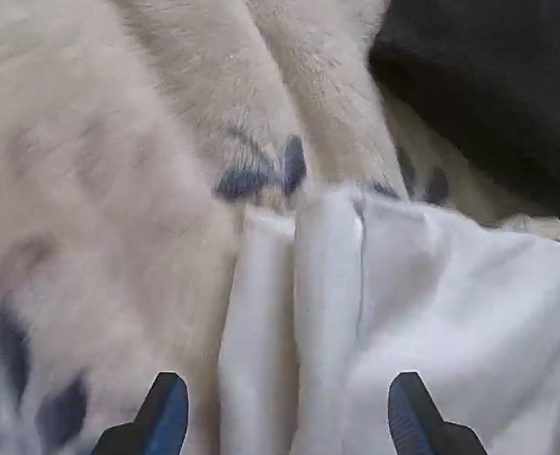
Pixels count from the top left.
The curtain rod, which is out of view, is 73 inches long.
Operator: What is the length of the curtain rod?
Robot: 73 inches
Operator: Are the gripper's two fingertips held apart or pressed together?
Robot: The two fingertips are held apart.
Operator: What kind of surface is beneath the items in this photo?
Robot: A soft, fuzzy patterned blanket
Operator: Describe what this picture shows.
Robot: A gripper's two dark fingertips are near a white piece of fabric lying on a fluffy cream blanket with dark leaf-like markings, with a dark item in the upper right corner.
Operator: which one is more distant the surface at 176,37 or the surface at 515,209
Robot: the surface at 515,209
